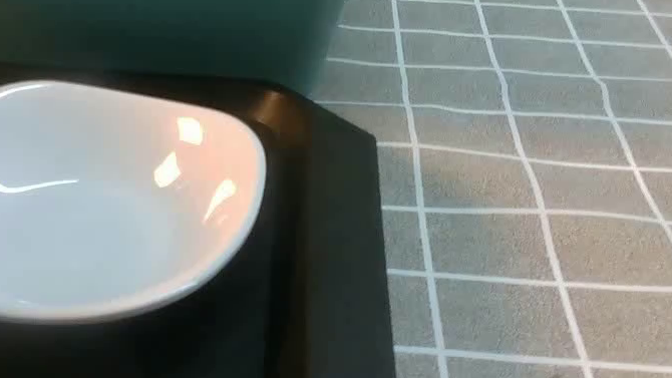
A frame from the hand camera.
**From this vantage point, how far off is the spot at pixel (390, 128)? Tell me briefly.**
44.1 centimetres, roughly.

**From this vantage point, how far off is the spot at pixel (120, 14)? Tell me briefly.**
40.5 centimetres, roughly.

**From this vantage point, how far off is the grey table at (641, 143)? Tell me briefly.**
45.2 centimetres, roughly.

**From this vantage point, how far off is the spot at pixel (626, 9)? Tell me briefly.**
57.6 centimetres, roughly.

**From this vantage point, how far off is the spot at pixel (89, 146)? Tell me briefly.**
36.8 centimetres, roughly.

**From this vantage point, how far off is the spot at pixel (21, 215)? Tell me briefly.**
34.6 centimetres, roughly.

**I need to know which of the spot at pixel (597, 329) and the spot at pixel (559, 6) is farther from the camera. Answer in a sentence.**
The spot at pixel (559, 6) is deeper.

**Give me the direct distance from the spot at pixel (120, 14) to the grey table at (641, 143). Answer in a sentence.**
My estimate is 25.5 centimetres.

